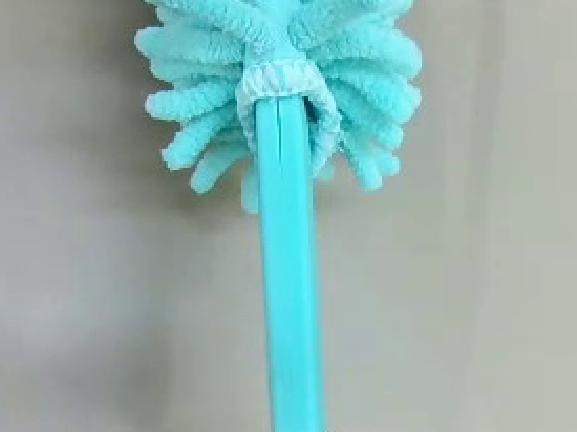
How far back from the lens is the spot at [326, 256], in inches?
About 9.9in.
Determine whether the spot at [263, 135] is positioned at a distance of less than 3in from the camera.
No
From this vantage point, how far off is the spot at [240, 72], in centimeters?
About 15.2cm.
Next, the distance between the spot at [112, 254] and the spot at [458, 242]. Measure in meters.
I'd say 0.124m.
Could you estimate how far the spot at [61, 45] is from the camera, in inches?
Its depth is about 9.2in.
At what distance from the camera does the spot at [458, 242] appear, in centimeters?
Estimated at 27.2cm.
